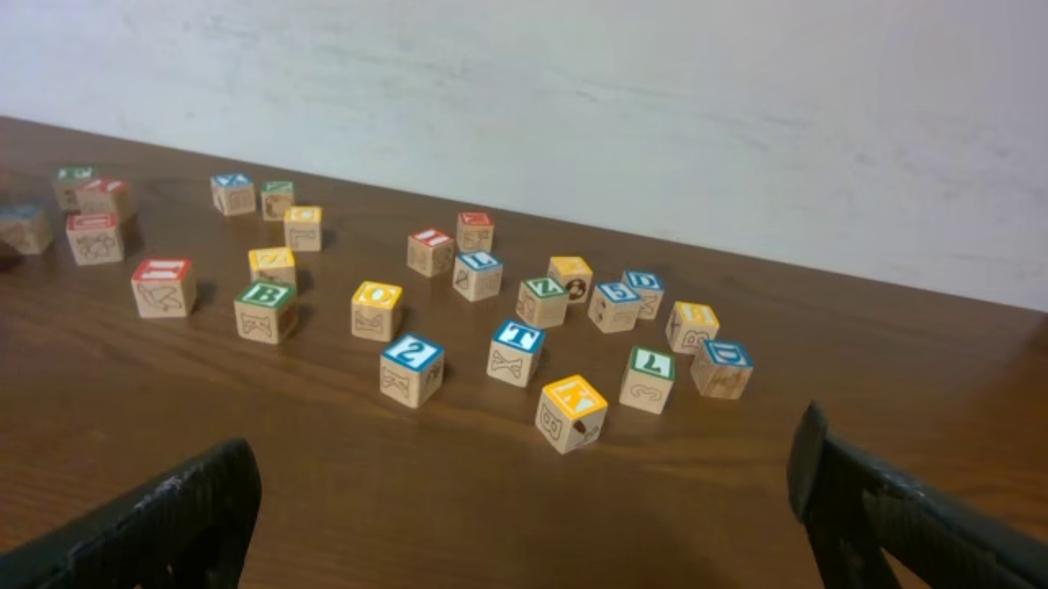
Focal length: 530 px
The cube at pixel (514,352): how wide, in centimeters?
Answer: Edge to edge, the cube at pixel (514,352) spans 3.1 centimeters.
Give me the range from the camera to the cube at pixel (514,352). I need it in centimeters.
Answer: Along the camera's viewing axis, the cube at pixel (514,352) is 35.0 centimeters out.
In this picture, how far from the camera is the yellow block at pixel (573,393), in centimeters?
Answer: From where the picture was taken, the yellow block at pixel (573,393) is about 31.5 centimeters away.
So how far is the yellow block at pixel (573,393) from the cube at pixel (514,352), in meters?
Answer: The yellow block at pixel (573,393) and the cube at pixel (514,352) sit about 0.053 meters from each other.
